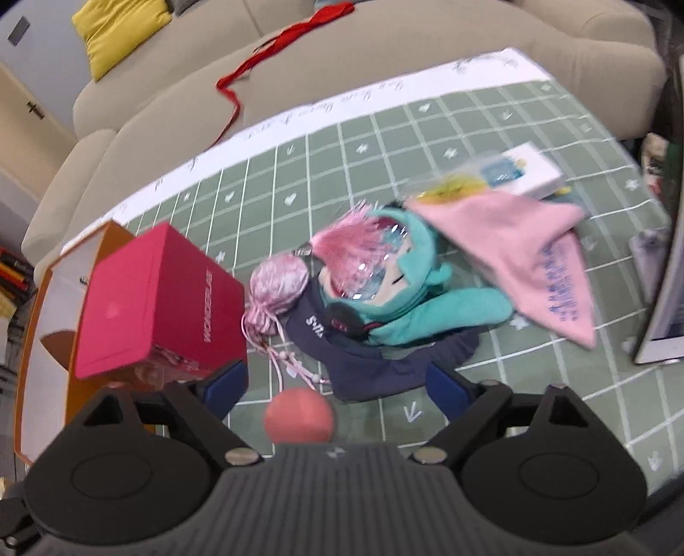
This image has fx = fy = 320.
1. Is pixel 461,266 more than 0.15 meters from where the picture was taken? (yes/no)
Yes.
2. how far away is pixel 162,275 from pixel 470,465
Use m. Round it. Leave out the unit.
0.22
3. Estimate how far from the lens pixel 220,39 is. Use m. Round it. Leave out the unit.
0.79
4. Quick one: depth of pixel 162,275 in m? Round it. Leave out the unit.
0.20
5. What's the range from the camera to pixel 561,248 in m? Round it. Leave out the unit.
0.20
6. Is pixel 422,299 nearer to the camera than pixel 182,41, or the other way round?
pixel 422,299
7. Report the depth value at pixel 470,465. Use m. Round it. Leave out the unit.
0.05
